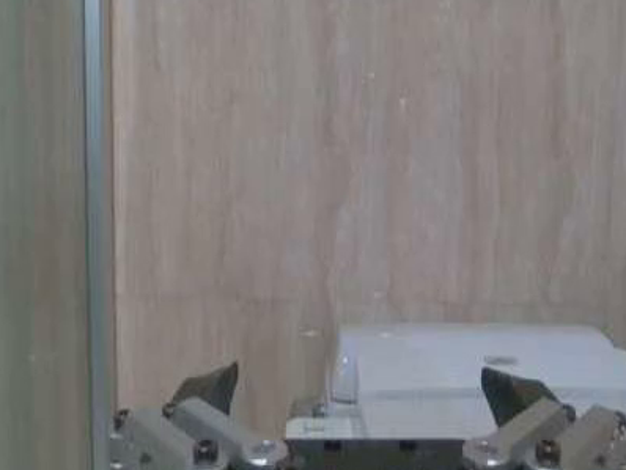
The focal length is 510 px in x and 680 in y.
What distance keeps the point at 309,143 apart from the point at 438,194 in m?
0.226

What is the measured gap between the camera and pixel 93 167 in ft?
2.699

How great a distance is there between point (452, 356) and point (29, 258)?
0.611m

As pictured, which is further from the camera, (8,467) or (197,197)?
(197,197)

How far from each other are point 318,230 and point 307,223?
20 millimetres

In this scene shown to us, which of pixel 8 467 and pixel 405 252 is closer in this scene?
pixel 8 467

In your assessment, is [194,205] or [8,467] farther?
[194,205]

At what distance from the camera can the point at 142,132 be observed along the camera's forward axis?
851 millimetres

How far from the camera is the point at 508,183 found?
0.848 m

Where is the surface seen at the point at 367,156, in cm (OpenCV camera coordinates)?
(9.2, -9.8, 84.8)

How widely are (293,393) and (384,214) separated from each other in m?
0.278

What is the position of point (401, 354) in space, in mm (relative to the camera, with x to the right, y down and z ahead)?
(118, 118, 668)

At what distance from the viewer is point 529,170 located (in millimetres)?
845

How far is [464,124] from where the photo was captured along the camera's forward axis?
0.840 m

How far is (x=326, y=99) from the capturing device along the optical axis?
84.1 centimetres

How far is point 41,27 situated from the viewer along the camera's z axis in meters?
0.766

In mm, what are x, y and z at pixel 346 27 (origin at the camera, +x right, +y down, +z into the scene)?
(57, -255, 830)

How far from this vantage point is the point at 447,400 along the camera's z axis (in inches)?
23.11

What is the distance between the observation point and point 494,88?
83.3 cm

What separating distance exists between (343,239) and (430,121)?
8.15 inches

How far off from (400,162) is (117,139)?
467 mm
